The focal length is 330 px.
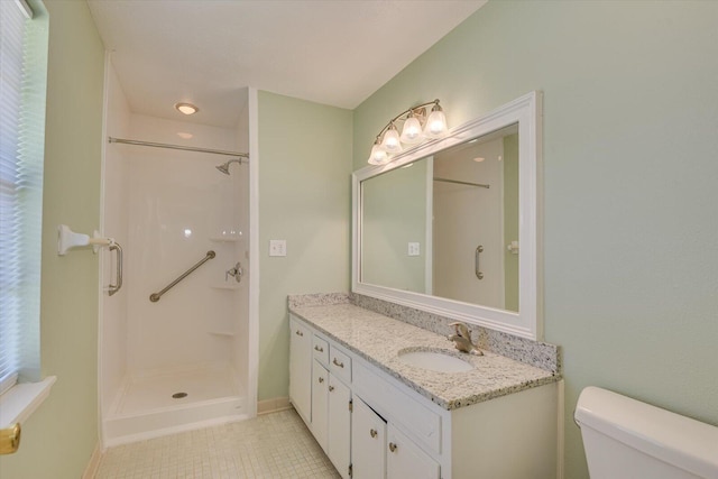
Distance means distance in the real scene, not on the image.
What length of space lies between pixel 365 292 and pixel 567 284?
1452 mm

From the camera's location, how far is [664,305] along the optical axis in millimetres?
939

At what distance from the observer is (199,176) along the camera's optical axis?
124 inches

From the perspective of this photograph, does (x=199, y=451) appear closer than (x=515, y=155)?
No

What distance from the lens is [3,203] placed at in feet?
3.01

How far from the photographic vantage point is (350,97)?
2484 mm

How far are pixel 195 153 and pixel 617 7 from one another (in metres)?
3.17

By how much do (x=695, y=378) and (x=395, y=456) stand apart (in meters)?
0.93

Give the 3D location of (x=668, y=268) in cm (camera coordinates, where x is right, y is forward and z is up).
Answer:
(88, 94, -8)

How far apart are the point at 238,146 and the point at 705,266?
319 centimetres

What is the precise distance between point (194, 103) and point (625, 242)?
2.88 meters

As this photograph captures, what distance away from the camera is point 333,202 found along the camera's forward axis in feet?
8.61

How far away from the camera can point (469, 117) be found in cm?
159

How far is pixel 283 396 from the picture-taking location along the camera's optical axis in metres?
2.42

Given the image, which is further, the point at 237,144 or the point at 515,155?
the point at 237,144

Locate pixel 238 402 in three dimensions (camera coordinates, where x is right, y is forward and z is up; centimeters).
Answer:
(-85, 233, -115)

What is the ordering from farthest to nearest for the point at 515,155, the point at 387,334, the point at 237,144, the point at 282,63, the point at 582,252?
1. the point at 237,144
2. the point at 282,63
3. the point at 387,334
4. the point at 515,155
5. the point at 582,252

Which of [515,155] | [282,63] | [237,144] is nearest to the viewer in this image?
[515,155]

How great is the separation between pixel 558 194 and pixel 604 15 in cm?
59

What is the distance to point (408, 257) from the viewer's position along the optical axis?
2084 millimetres

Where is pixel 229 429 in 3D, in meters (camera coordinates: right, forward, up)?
(-0.86, 2.18, -1.25)

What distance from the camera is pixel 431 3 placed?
1529mm

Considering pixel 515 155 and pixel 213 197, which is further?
pixel 213 197
